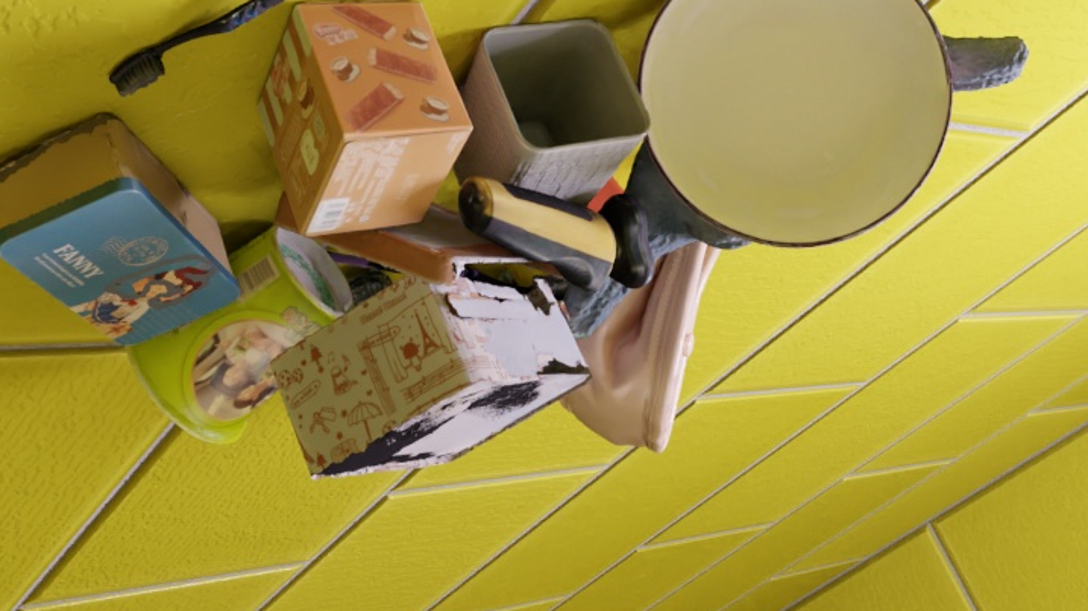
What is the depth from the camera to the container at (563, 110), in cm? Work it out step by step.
Opposite edges: (466, 110), (645, 110)
Real size across the line of sight ≈ 11.3 cm
Apparent size = 645 − 466 = 179 px
Focal length ≈ 1390 px
Depth = focal length × real size / apparent size = 1390 × 11.3 / 179 = 87.7 cm
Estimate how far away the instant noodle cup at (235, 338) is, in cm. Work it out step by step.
Opposite edges: (163, 412), (332, 258)
Real size across the line of sight ≈ 15.3 cm
Apparent size = √((332 − 163)² + (412 − 258)²) = 229 px
Depth = focal length × real size / apparent size = 1390 × 15.3 / 229 = 92.9 cm
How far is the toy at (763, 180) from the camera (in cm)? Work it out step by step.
Opposite edges: (601, 209), (1028, 51)
Real size across the line of sight ≈ 30.8 cm
Apparent size = √((1028 − 601)² + (209 − 51)²) = 455 px
Depth = focal length × real size / apparent size = 1390 × 30.8 / 455 = 94.1 cm
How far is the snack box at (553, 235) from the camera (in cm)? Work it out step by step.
Opposite edges: (486, 188), (618, 258)
Real size across the line of sight ≈ 11.1 cm
Apparent size = √((618 − 486)² + (258 − 188)²) = 149 px
Depth = focal length × real size / apparent size = 1390 × 11.1 / 149 = 103.6 cm
